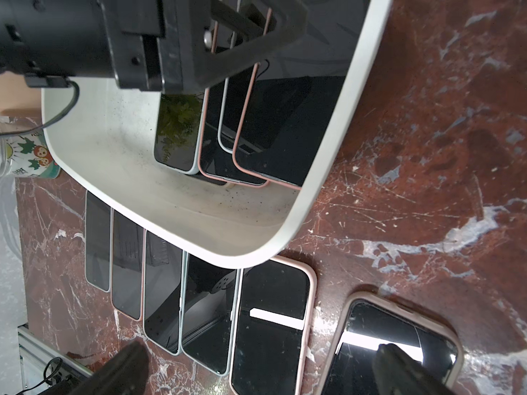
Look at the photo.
In this picture, the pink-cased phone at column 300, row 265 is left of the gripper or right?

Right

How far ahead of the fingertips is the pink-cased phone at column 300, row 265, measured along the gripper's pointing direction?

Roughly 4.3 inches

